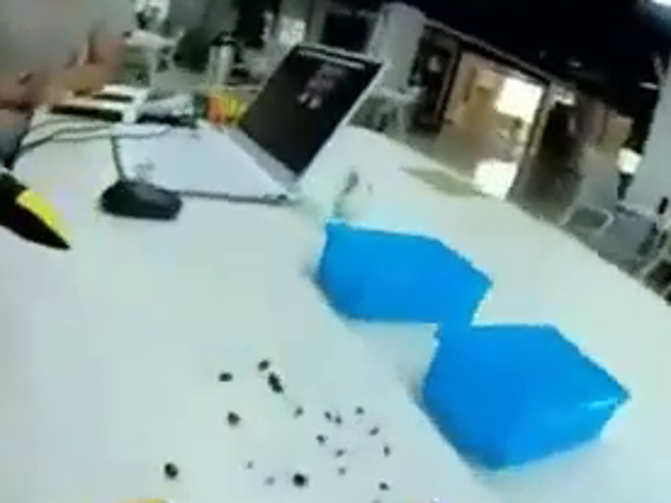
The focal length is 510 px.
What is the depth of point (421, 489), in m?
0.30
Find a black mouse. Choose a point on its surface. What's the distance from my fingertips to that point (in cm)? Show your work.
Where the fingertips would meet: at (323, 477), depth ≈ 12.8 cm
Black mouse: at (130, 198), depth ≈ 56.7 cm
Ahead = object depth - fingertip depth = 56.7 - 12.8 = 43.9 cm
Right of the fingertips ≈ -18.3 cm
Down from the fingertips ≈ -13.6 cm
Straight-line distance = √(ahead² + right² + down²) = √(43.9² + (-18.3)² + (-13.6)²) = 49.5 cm
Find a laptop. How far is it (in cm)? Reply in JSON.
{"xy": [254, 161], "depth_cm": 87.0}
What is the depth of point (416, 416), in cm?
36.9
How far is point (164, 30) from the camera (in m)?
4.83
